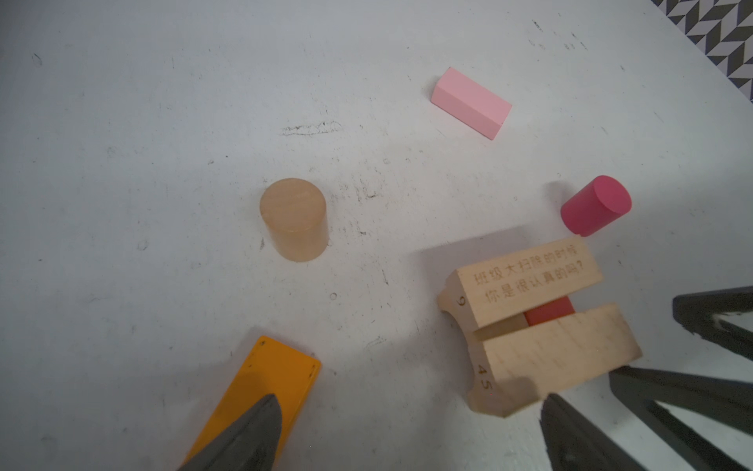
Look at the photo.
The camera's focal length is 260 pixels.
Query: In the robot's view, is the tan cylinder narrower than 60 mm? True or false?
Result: true
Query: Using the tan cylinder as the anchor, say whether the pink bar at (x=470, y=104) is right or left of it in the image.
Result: right
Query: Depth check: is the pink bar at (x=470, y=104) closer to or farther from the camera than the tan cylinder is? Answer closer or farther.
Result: farther
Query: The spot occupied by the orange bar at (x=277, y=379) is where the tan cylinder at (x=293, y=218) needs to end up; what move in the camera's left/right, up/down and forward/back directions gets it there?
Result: left 2 mm, down 63 mm and back 13 mm
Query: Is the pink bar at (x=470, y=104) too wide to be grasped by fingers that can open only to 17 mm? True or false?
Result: true
